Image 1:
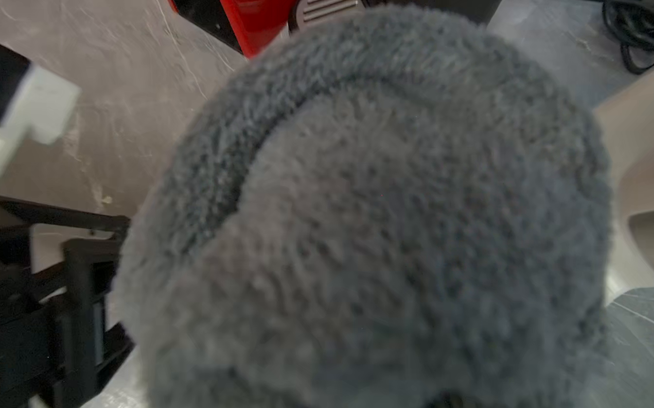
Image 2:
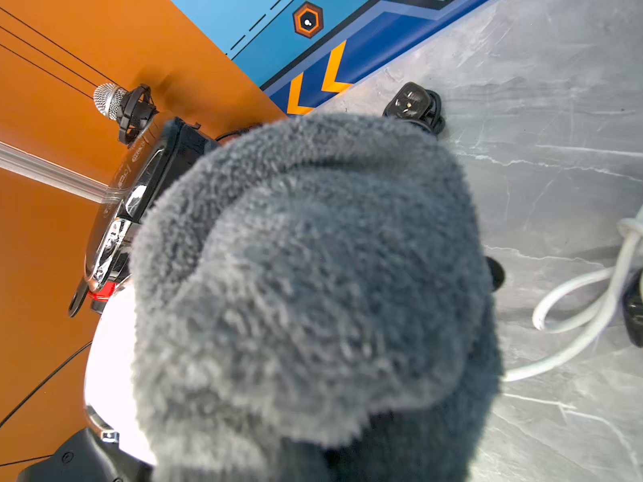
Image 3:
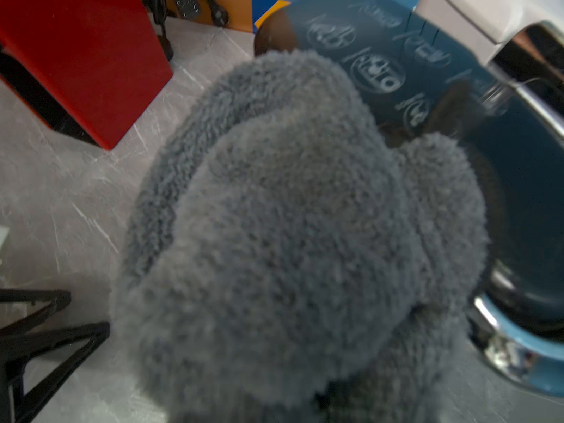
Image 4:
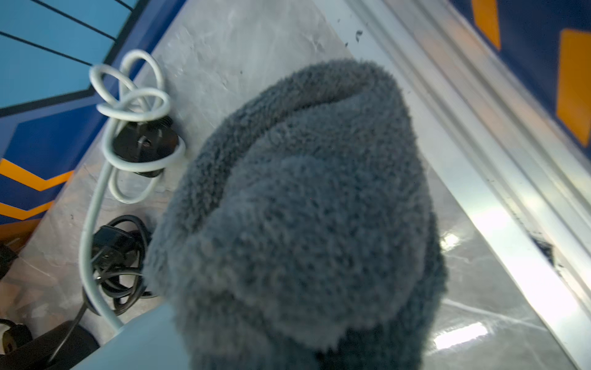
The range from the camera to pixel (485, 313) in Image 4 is 5 inches.
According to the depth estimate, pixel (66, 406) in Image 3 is 10 inches from the camera.
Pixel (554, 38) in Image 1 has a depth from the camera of 13 inches.
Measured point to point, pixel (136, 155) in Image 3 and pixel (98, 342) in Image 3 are 9 inches apart.
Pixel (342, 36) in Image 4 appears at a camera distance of 6 inches.
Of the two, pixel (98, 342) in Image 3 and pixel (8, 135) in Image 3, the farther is pixel (8, 135) in Image 3.
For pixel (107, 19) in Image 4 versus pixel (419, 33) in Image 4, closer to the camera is pixel (419, 33) in Image 4.
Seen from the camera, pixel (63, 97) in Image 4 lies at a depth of 9 inches.
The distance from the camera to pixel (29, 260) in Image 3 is 12 inches.
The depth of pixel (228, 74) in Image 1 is 12 inches.
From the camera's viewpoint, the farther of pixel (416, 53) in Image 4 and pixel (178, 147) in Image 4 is pixel (178, 147) in Image 4.
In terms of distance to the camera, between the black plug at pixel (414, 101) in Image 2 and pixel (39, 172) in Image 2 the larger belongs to pixel (39, 172) in Image 2.
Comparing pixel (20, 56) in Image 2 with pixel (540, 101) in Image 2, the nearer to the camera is pixel (540, 101) in Image 2.
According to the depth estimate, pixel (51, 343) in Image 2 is 24 inches from the camera.
